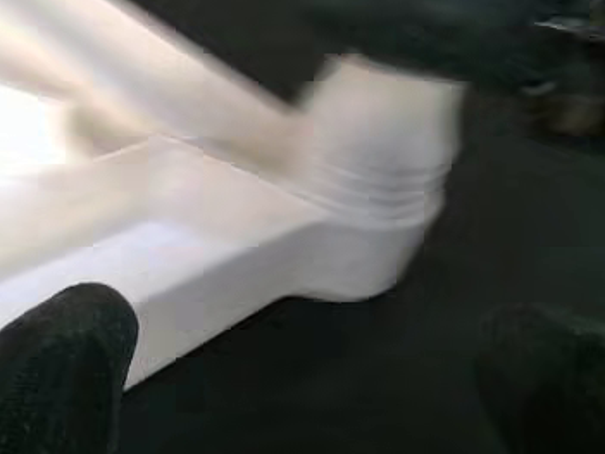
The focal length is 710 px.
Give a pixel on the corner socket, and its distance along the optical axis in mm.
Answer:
(380, 176), 254 mm

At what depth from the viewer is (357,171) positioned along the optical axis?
0.254 meters

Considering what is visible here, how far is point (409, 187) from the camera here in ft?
0.849

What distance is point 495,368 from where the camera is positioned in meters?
0.096

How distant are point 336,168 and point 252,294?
0.179 feet

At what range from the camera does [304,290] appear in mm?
277

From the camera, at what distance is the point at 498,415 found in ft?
0.316

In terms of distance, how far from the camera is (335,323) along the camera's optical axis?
0.277 meters

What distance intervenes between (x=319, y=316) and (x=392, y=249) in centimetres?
3.8

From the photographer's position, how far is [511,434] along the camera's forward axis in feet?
0.304

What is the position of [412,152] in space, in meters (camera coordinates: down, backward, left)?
(-0.026, -0.248, -0.038)

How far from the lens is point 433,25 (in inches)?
6.77

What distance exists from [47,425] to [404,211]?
208 millimetres

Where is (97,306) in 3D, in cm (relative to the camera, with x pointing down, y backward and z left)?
(1.0, -9.0, 2.7)
